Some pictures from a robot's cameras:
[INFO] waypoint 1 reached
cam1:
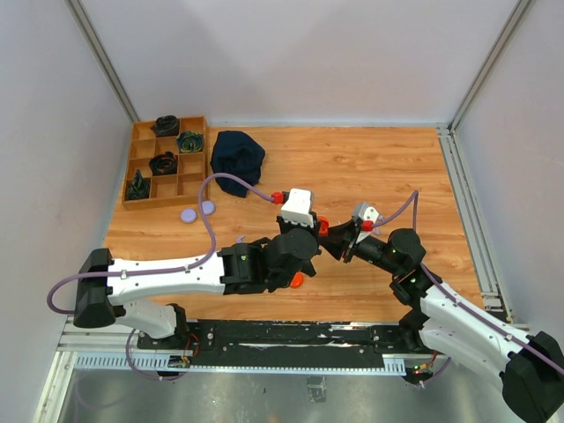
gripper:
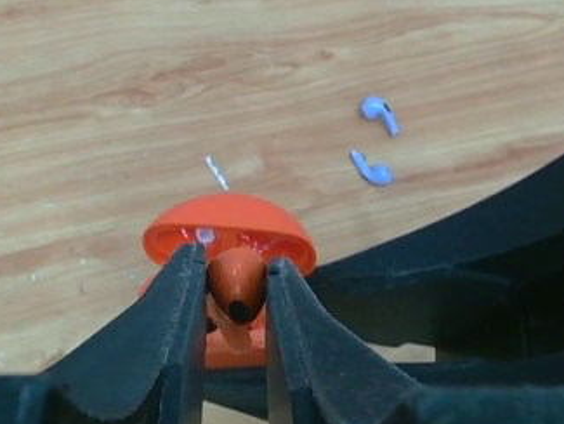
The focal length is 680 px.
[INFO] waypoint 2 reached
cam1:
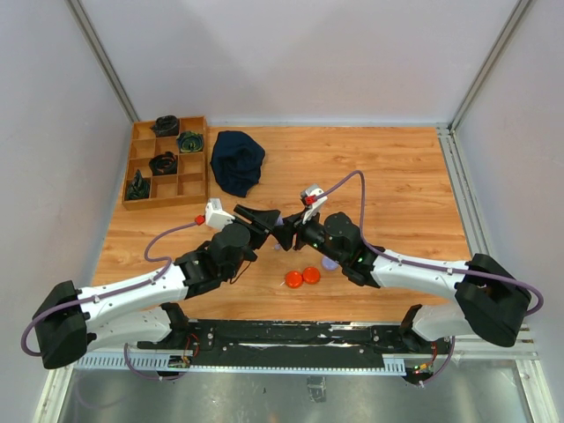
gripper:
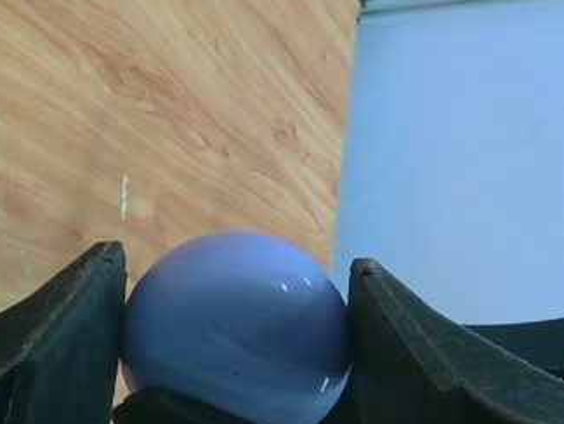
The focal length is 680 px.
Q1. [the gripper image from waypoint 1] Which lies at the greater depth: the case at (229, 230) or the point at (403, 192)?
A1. The more distant is the point at (403, 192).

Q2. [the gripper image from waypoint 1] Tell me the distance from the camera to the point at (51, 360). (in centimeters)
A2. The depth is 37.0 centimetres.

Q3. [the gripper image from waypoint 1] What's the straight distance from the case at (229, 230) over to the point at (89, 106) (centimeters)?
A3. About 29.4 centimetres, straight-line.

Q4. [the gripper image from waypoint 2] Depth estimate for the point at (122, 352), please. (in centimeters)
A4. It's about 14.1 centimetres away.

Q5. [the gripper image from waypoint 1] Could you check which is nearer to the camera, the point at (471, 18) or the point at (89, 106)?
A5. The point at (89, 106) is the nearer one.

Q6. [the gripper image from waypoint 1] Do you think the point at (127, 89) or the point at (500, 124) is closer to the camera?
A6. the point at (127, 89)

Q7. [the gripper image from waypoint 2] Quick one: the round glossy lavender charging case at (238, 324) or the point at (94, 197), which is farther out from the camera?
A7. The point at (94, 197) is more distant.

